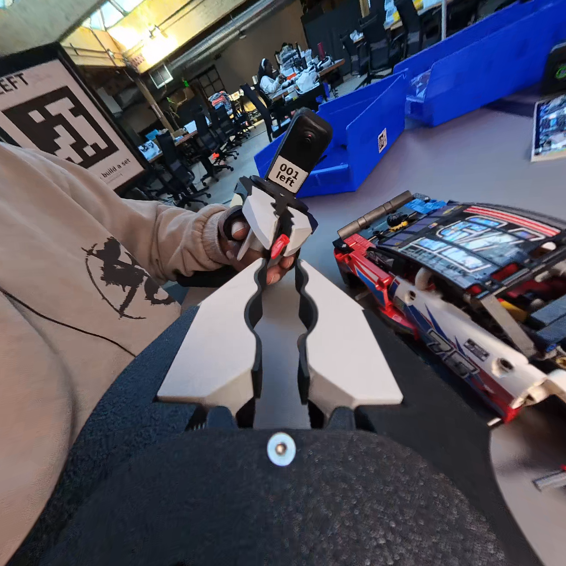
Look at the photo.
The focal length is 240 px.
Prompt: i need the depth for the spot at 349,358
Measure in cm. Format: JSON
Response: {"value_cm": 7.4}

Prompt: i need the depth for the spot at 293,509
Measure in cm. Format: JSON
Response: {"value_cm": 4.2}

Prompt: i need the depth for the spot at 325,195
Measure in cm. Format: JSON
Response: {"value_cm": 45.6}

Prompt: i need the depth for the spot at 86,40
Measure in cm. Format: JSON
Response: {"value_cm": 471.0}

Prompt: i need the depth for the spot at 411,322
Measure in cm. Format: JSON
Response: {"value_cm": 17.7}

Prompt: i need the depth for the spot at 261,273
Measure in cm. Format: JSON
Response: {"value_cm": 12.0}

